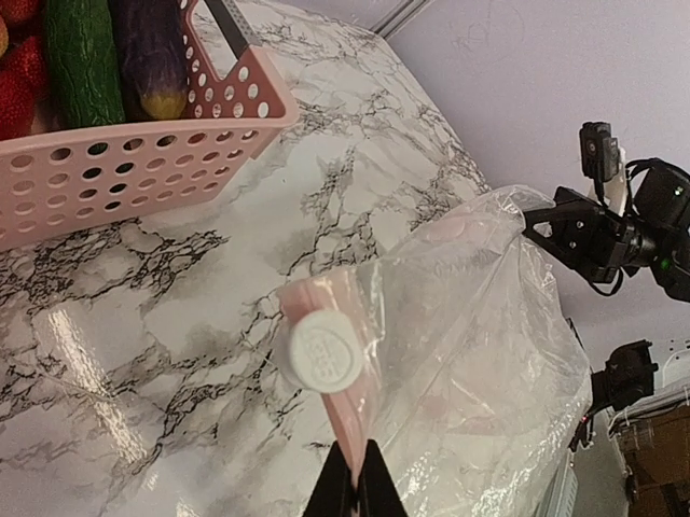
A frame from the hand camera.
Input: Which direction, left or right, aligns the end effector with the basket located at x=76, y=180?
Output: left
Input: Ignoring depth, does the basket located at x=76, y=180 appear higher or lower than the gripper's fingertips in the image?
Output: higher
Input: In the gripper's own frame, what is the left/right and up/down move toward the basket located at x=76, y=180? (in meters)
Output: 0.110 meters to the left / 0.071 meters up
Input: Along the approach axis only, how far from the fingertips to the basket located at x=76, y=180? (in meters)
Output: 0.054 meters
